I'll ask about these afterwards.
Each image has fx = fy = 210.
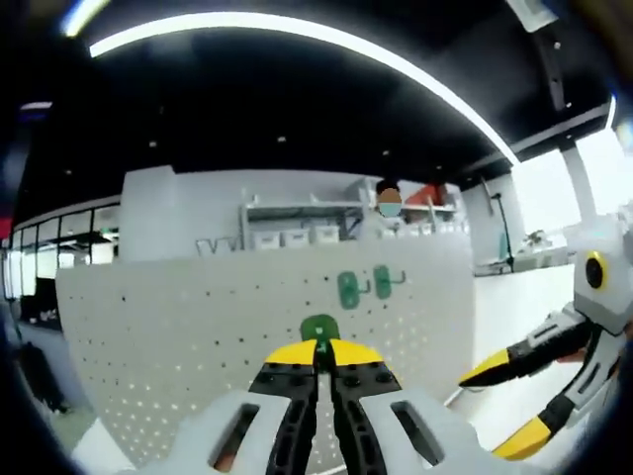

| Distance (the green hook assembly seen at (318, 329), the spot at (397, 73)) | 85.3 inches |
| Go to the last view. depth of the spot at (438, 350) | 11.4 inches |
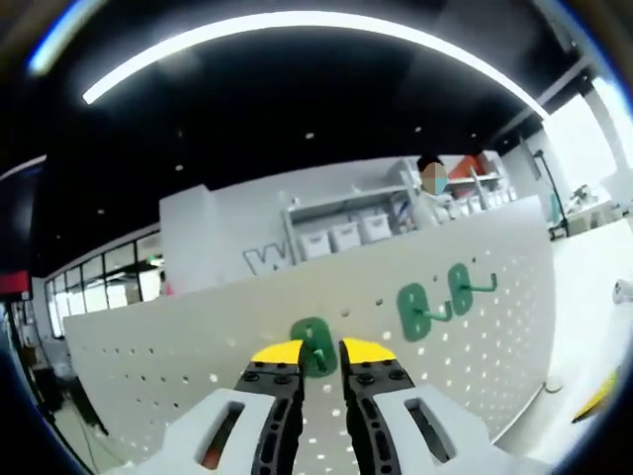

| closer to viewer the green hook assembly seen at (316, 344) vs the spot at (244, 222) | the green hook assembly seen at (316, 344) |
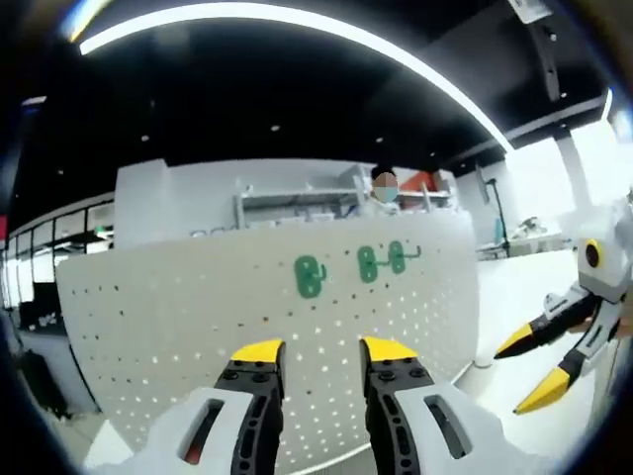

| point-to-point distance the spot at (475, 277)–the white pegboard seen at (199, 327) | 19.7 inches |
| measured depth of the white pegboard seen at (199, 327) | 6.5 inches |
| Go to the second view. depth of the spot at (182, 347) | 4.5 inches |
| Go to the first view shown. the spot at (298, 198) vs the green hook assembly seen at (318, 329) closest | the green hook assembly seen at (318, 329) |
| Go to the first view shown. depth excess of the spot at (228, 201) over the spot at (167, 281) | 92.4 inches |
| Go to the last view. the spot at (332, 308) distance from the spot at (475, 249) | 14.6 inches |
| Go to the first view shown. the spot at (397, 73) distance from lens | 54.3 inches |
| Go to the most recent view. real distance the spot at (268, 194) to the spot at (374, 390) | 88.2 inches |
